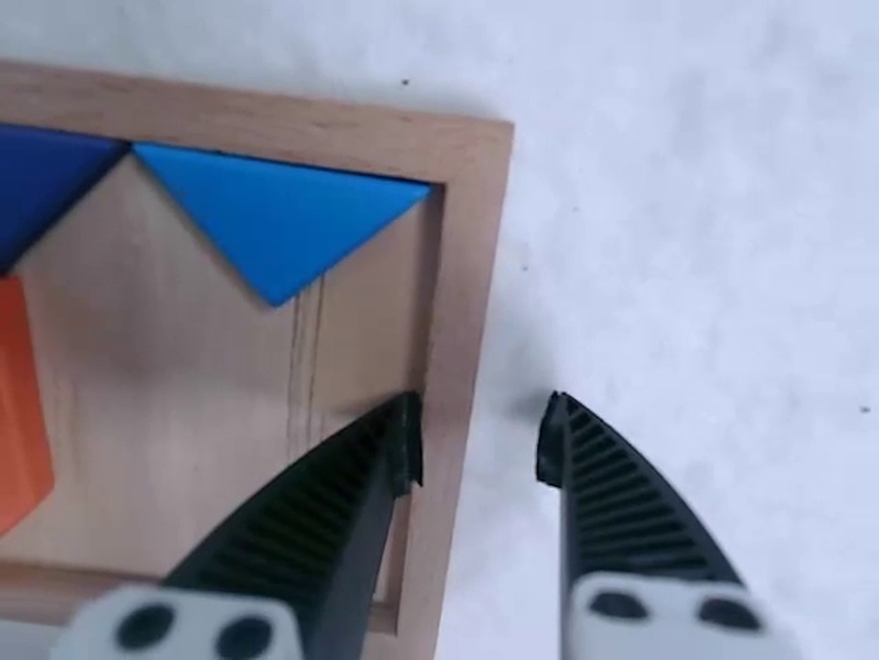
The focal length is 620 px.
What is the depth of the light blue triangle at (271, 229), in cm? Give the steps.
Physical size ≈ 2.3 cm
Edges: (262, 295), (281, 163)
Apparent size = √((281 − 262)² + (295 − 163)²) = 133 px
Depth = focal length × physical size / apparent size = 620 × 2.3 / 133 = 10.7 cm
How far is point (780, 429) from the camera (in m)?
0.123
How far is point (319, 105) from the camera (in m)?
0.097
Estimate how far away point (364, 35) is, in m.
0.098
